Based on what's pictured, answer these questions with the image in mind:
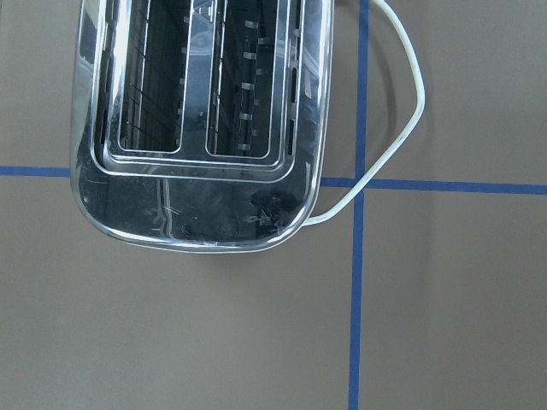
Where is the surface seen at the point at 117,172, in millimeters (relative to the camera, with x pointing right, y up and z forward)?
(-92, 20, 235)

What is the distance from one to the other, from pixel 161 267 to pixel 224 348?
106 millimetres

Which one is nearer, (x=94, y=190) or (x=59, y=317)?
(x=94, y=190)

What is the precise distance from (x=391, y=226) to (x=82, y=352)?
1.142 ft

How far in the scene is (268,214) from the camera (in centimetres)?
23.2

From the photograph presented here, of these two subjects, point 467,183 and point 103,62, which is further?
point 467,183

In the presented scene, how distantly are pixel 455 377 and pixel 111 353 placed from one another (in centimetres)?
35.4

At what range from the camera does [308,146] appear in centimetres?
23.4

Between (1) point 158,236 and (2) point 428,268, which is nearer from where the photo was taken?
(1) point 158,236

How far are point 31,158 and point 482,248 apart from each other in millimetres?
486

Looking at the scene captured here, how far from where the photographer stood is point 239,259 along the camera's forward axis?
1.359 feet

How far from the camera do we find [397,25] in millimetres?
402

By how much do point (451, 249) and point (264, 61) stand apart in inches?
10.37

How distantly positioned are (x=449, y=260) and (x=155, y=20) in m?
0.349

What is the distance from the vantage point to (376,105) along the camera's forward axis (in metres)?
0.417

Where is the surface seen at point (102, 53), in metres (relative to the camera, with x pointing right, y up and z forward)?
(-0.104, 0.093, 0.241)

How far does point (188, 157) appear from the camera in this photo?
234 millimetres

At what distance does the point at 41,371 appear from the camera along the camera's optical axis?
1.366 feet

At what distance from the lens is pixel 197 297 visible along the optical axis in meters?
0.414

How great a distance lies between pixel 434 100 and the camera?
41.5 cm

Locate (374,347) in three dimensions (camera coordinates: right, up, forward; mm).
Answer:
(103, -143, 405)
